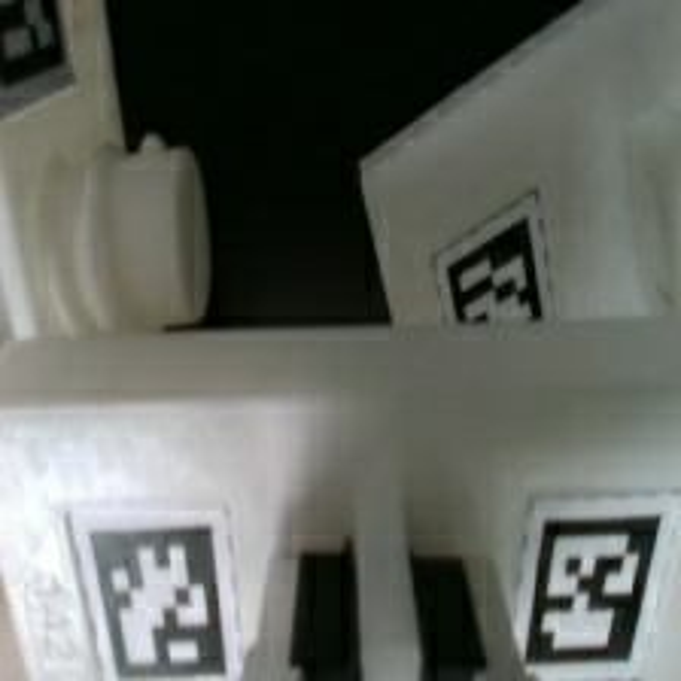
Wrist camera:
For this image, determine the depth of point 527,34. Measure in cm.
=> 11.4 centimetres
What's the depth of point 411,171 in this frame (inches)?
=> 4.4 inches
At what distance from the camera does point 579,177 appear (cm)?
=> 11.1 centimetres
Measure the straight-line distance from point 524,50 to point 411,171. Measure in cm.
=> 3.0 centimetres
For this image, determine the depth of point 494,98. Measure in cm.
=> 10.9 centimetres
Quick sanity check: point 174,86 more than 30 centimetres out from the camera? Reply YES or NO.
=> NO
